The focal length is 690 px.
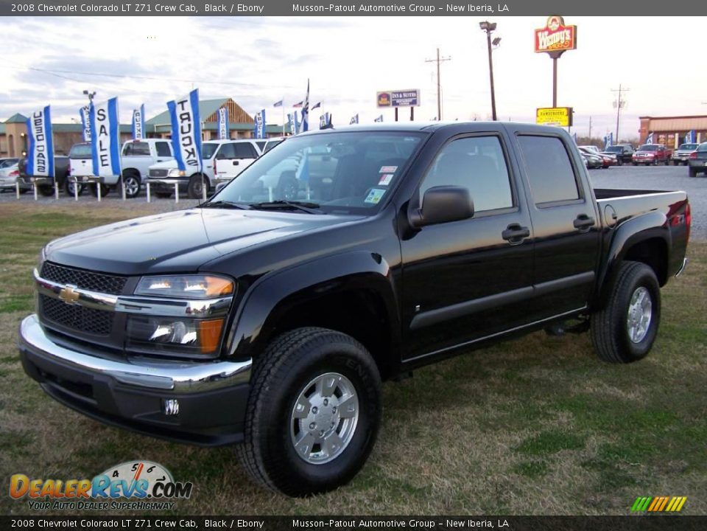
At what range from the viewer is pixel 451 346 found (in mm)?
3982

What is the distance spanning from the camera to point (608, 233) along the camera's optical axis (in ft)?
16.4

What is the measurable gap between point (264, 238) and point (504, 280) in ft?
5.40

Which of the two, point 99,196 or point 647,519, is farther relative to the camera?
point 99,196

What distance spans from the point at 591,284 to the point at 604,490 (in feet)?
6.29

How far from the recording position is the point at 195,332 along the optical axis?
9.48 ft

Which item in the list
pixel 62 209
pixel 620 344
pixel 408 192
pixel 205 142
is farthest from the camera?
pixel 205 142

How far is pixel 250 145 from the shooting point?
69.8 feet

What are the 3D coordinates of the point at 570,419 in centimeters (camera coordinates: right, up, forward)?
(132, -93, 417)

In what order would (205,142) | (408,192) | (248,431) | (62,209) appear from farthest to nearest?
1. (205,142)
2. (62,209)
3. (408,192)
4. (248,431)

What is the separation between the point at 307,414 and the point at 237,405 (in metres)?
0.40

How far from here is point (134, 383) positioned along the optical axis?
113 inches

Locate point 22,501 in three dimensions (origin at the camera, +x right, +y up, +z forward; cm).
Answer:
(-154, -109, 319)

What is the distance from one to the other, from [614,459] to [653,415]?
0.75 m

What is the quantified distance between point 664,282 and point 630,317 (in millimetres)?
763

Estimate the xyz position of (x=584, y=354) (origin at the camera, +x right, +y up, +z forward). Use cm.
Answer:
(187, -72, 557)

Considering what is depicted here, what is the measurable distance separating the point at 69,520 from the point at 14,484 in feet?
1.51

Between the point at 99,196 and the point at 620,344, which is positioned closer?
the point at 620,344

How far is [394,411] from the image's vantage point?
431 cm

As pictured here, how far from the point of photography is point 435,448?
12.4 ft

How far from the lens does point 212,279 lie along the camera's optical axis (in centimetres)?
290

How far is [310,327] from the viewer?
3285mm

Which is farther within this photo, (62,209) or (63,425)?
(62,209)
